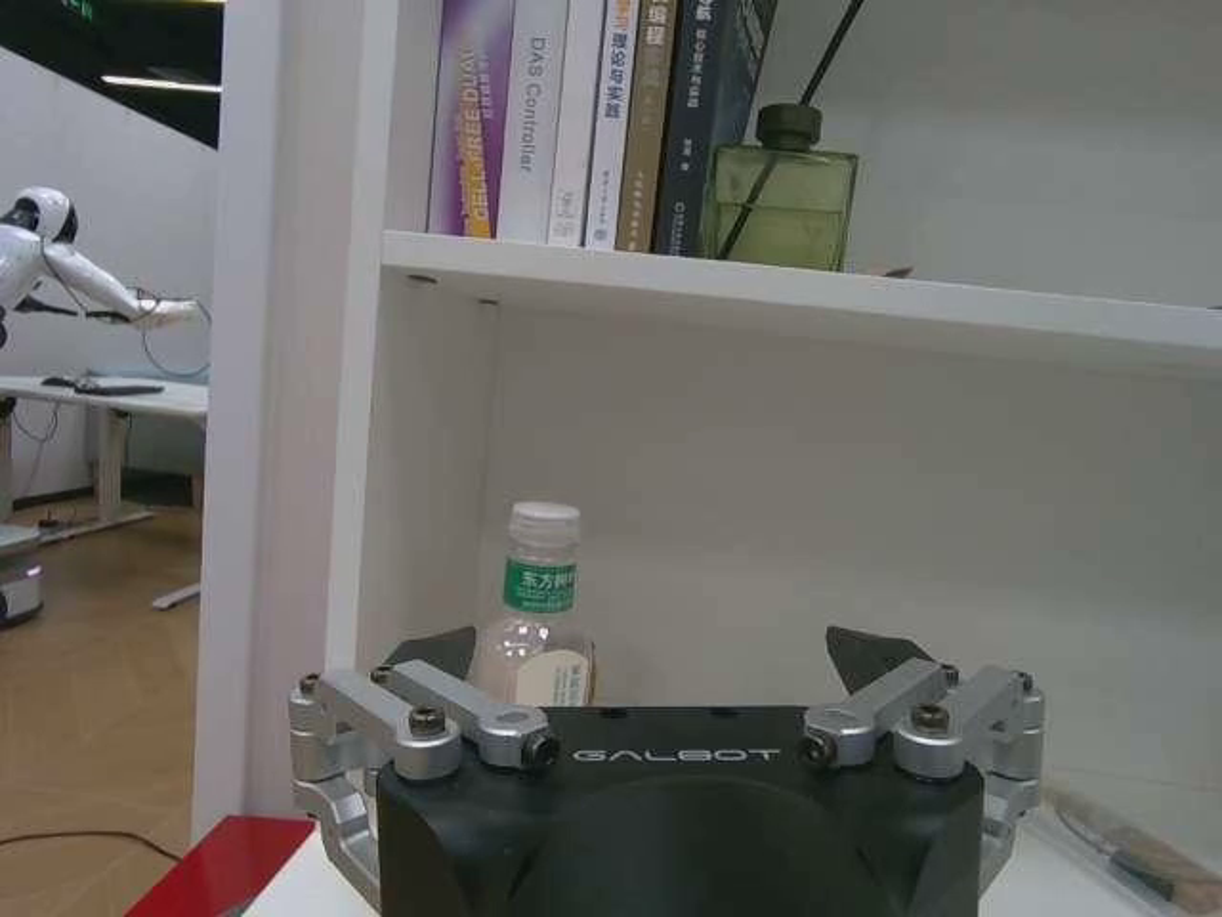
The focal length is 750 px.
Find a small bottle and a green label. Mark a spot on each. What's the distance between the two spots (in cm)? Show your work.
Small bottle: pixel (795, 228), depth ~ 47.3 cm
Green label: pixel (541, 591), depth ~ 42.1 cm
Gap across the image ~ 26.9 cm
Depth gap = 47.3 - 42.1 = 5.2 cm
Straight-line distance = sqrt(gap across the image**2 + depth gap**2) = sqrt(26.9**2 + 5.2**2) = 27.4 cm
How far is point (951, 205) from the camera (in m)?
0.577
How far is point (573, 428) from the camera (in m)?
0.630
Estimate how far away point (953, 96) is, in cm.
56.7
